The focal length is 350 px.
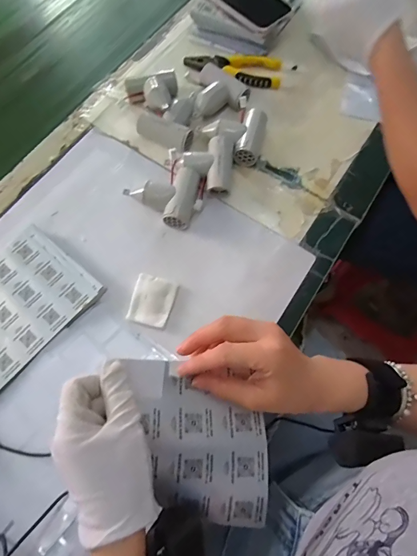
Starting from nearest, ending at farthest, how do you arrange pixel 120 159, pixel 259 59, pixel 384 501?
pixel 384 501 → pixel 120 159 → pixel 259 59

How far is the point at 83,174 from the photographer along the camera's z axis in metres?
0.49

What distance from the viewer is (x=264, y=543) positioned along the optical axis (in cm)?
40.1

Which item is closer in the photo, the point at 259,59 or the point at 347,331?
the point at 259,59

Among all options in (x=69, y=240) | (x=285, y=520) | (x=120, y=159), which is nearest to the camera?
(x=285, y=520)

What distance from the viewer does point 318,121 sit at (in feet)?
1.74

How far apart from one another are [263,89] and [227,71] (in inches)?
2.39

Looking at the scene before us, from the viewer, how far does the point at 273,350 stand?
0.27m

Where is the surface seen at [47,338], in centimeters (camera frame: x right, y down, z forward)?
(-18.4, 6.9, 40.2)

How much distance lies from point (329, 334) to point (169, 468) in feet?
3.18

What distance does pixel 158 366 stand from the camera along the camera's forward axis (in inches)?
11.59

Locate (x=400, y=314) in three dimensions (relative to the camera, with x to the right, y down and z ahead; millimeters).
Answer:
(659, 124, 1209)

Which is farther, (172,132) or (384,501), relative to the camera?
(172,132)

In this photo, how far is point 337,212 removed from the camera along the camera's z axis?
0.48m

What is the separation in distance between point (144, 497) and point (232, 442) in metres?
0.08

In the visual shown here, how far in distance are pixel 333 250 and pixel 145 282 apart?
247 mm

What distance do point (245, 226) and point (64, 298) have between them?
245 millimetres

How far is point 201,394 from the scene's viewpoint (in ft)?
0.99

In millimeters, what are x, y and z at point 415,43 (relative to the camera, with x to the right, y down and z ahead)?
(346, -393, 590)

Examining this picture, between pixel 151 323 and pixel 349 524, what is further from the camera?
pixel 151 323

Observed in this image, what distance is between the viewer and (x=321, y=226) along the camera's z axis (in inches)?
18.71

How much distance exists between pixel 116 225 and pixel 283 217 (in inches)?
8.84

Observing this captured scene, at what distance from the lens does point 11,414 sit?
36.9cm
